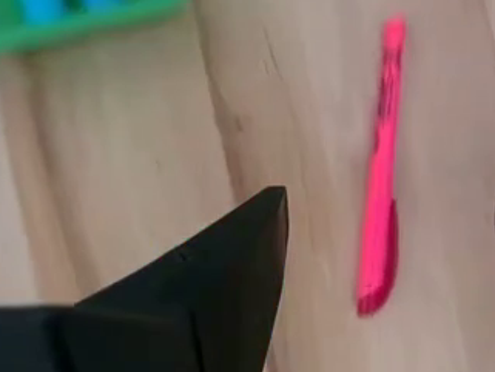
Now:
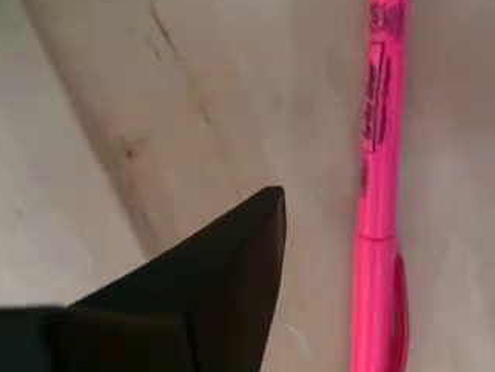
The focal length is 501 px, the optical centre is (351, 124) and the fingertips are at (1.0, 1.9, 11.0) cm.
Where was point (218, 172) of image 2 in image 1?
[290, 143]
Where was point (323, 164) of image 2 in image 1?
[352, 136]
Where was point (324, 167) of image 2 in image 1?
[353, 138]
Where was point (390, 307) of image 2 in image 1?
[387, 242]
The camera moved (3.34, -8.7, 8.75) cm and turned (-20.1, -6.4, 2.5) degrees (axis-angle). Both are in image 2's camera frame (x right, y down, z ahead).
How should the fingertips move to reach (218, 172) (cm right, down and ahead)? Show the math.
Match in image 1: (290, 143)
Lens distortion: small
Without the rotation = (290, 143) rotated by (20.1, 6.4, -2.5) degrees = (342, -36)
Disparity in y = -36 - 172 = -208 px
Pixels from centre = -36 - 124 = -160 px
Depth = (focal length × move down - pixels from centre × move ahead) / disparity = (501 × (-8.7) - (-160) × 8.75) / (-208) = (-4358.7 - (-1400)) / (-208) = -2958.7 / (-208) = 14.2 cm
Right of the camera = (x - centre x) × depth / focal length = (218 - 351) × 14.2 / 501 = -3.8 cm
Down from the camera = (y - centre y) × depth / focal length = (172 - 124) × 14.2 / 501 = 1.4 cm
From the fingertips = (right, down, depth) - fingertips = (-3.8, 1.4, 14.2) - (1.0, 1.9, 11.0) = (-4.8, -0.5, 3.2) cm
Between the fingers? no
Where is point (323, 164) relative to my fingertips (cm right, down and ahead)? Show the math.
Match in image 1: (352, 136)
Lens distortion: small
Without the rotation = (352, 136) rotated by (20.1, 6.4, -2.5) degrees = (407, -48)
Disparity in y = -48 - 164 = -212 px
Pixels from centre = -48 - 124 = -172 px
Depth = (focal length × move down - pixels from centre × move ahead) / disparity = (501 × (-8.7) - (-172) × 8.75) / (-212) = (-4358.7 - (-1505)) / (-212) = -2853.7 / (-212) = 13.5 cm
Right of the camera = (x - centre x) × depth / focal length = (323 - 351) × 13.5 / 501 = -0.8 cm
Down from the camera = (y - centre y) × depth / focal length = (164 - 124) × 13.5 / 501 = 1.1 cm
From the fingertips = (right, down, depth) - fingertips = (-0.8, 1.1, 13.5) - (1.0, 1.9, 11.0) = (-1.8, -0.8, 2.5) cm
Between the fingers? no
